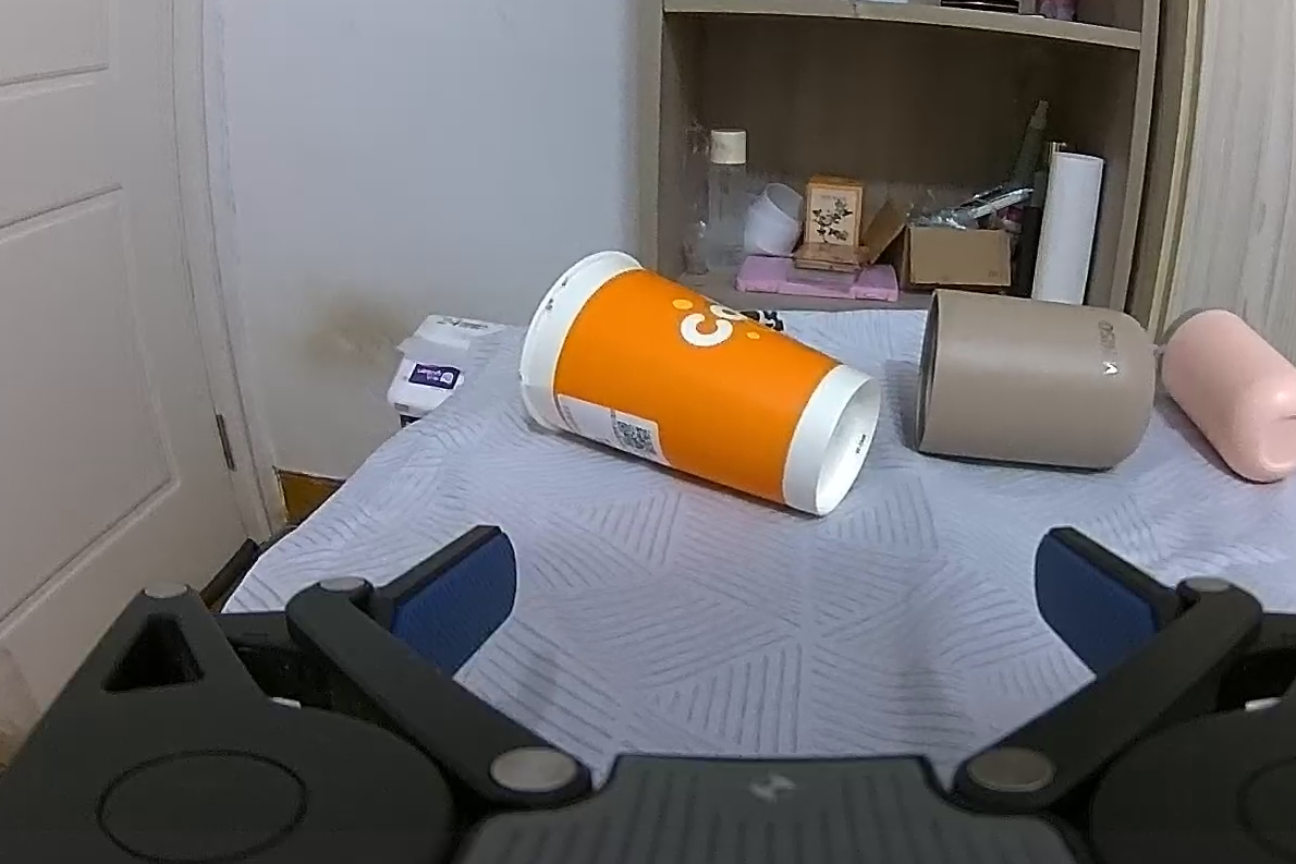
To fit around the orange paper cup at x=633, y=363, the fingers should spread 2.7 inches.
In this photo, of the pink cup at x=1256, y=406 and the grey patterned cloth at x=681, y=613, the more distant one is the pink cup.
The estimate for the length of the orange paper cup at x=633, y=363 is 6.1 inches.
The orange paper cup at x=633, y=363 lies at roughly 12.9 inches from the camera.
